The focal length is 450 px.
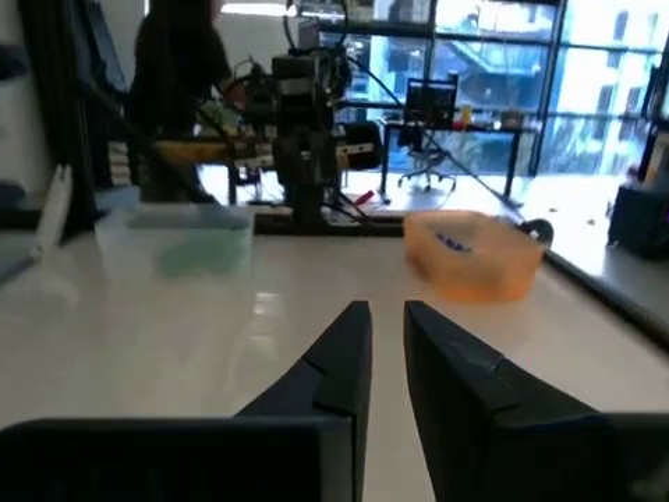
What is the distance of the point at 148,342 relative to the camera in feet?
1.416

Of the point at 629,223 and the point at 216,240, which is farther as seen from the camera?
the point at 629,223

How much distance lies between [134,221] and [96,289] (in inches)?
5.19

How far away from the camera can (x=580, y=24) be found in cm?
402.1

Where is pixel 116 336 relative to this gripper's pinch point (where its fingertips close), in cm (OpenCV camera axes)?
(-22.2, 6.4, 32.9)

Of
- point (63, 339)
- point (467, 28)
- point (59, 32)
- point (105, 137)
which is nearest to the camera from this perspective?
point (63, 339)

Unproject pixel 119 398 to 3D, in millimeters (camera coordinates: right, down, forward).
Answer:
(-165, 113, 354)

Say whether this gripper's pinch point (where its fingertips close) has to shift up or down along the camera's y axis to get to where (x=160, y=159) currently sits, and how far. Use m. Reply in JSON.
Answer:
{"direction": "up", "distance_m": 0.157}

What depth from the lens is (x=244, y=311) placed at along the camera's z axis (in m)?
0.496

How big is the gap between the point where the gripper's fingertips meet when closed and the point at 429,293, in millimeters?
464

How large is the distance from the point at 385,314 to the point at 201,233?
0.240m

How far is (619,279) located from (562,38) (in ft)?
8.398

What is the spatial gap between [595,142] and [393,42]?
86.29 inches

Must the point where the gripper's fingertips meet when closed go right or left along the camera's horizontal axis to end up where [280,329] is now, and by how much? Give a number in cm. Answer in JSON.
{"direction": "left", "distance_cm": 6.9}

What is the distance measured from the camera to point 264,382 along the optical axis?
378 mm

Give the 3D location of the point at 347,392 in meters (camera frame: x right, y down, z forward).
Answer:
(0.002, 0.020, 0.064)

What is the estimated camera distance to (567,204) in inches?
156.56

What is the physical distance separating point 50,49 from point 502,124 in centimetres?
409.5

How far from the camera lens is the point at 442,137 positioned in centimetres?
424.6

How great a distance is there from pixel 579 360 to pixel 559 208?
155.09 inches

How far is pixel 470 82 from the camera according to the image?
13.520ft

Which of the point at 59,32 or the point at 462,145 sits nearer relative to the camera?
the point at 59,32

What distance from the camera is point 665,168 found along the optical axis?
3.331 metres

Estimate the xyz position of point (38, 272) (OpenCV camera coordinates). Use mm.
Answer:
(-370, 27, 578)

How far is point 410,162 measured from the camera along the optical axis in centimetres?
431.6

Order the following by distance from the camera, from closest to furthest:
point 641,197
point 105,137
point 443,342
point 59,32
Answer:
point 443,342, point 59,32, point 105,137, point 641,197

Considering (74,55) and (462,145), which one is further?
(462,145)
